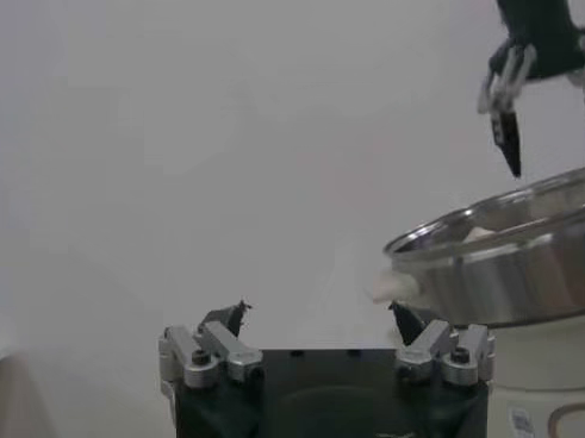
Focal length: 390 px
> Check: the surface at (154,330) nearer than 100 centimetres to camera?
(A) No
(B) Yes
B
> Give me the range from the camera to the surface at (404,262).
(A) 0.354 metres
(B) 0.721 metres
A
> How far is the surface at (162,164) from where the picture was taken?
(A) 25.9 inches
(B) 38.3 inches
A
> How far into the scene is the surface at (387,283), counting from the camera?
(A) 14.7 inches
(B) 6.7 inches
A
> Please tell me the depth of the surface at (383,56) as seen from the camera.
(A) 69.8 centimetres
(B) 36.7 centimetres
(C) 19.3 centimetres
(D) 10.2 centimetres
A
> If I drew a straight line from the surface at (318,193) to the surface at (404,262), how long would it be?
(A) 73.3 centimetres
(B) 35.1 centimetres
B
